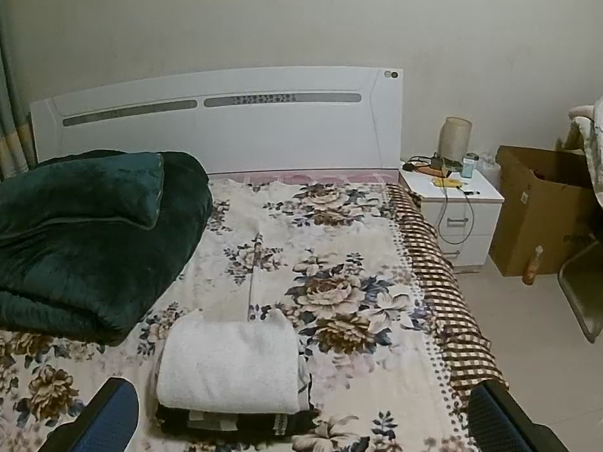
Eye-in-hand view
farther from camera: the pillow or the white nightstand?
Farther: the white nightstand

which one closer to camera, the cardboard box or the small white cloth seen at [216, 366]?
The nearer one is the small white cloth.

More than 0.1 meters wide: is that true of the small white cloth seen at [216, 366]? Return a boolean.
True

